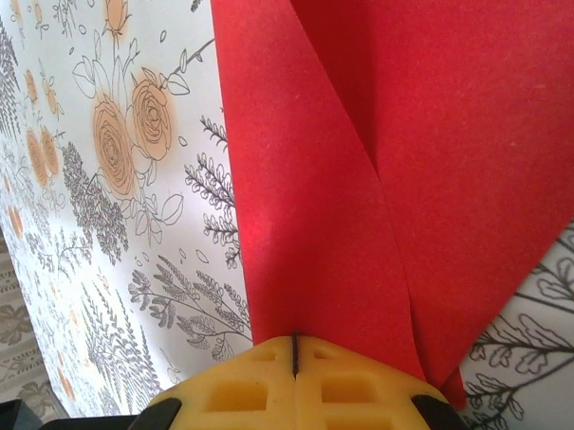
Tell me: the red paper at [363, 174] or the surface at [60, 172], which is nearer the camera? red paper at [363, 174]
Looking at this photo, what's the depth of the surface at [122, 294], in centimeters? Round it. 19
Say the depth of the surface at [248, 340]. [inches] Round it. 4
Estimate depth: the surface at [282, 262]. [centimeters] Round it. 9
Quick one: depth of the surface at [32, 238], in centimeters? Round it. 36
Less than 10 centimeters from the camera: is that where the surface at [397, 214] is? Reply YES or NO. YES
